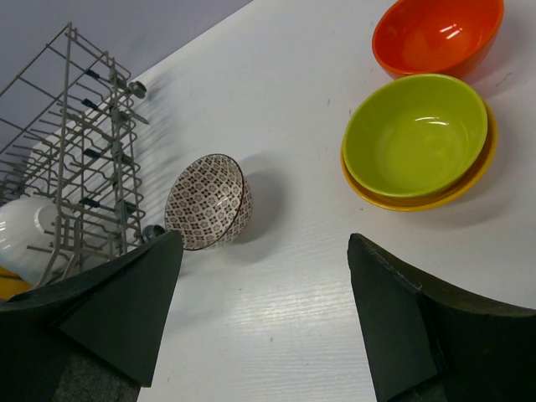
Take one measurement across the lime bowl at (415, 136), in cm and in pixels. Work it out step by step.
Actual size ≈ 11.1 cm
Opposite edges: (344, 135), (486, 135)
Size in pixels = 486 − 344 = 142 px
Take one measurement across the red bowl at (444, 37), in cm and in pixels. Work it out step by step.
Actual size ≈ 10.7 cm
Opposite edges: (373, 38), (493, 38)
Size in pixels = 493 − 373 = 120 px
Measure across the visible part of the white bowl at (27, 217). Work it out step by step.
Actual size ≈ 11.8 cm
Opposite edges: (28, 198), (28, 282)
Size in pixels = 282 − 198 = 84 px
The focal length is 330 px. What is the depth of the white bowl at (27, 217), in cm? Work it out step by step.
Distance from the camera = focal length × actual size / size in pixels = 330 × 11.8 / 84 = 46.4 cm
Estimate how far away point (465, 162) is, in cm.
26.9
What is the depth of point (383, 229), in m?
0.32
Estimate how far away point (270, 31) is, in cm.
52.7
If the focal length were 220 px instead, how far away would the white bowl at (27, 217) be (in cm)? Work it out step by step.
Distance from the camera = focal length × actual size / size in pixels = 220 × 11.8 / 84 = 30.9 cm
